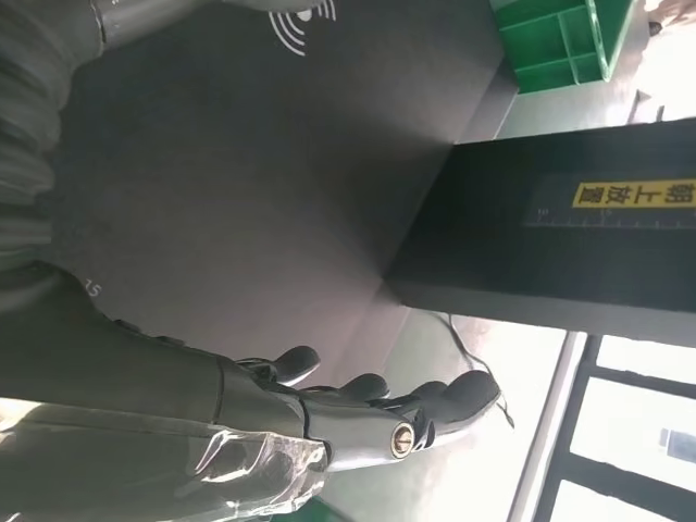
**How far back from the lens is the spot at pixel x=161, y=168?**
Around 203 millimeters.

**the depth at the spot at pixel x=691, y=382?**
It's 1964 millimeters away.

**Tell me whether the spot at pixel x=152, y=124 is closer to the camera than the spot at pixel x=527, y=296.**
yes

